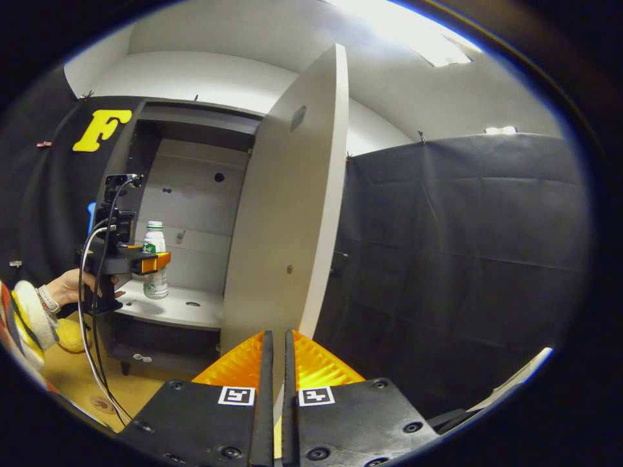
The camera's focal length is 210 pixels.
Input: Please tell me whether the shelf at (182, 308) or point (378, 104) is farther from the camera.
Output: point (378, 104)
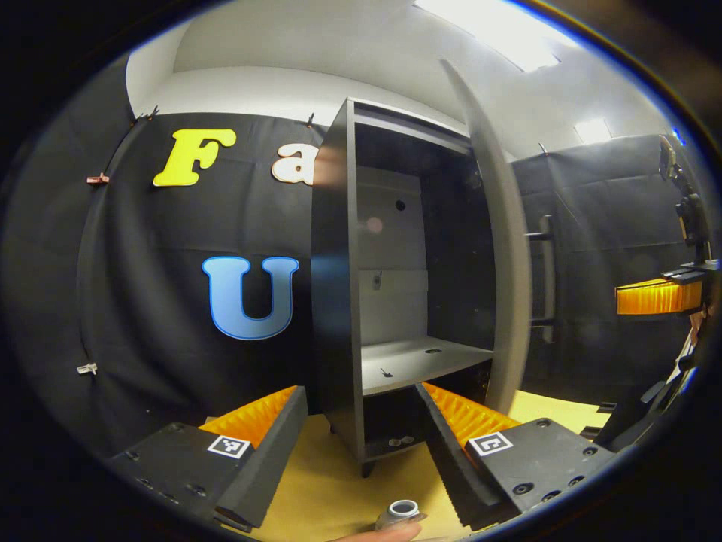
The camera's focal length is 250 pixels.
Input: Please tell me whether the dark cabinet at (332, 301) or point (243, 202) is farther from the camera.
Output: point (243, 202)
